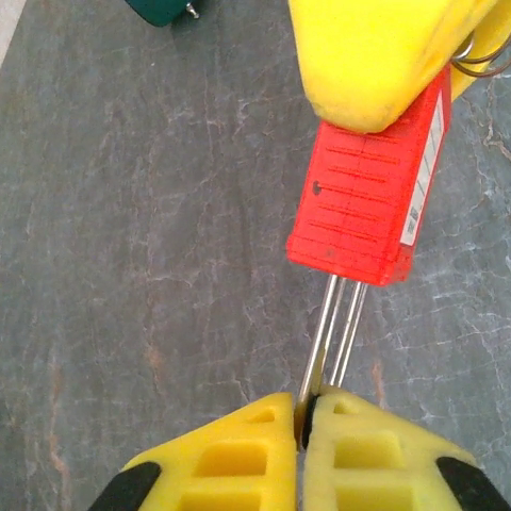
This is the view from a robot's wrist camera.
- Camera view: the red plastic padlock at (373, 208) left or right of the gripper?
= right
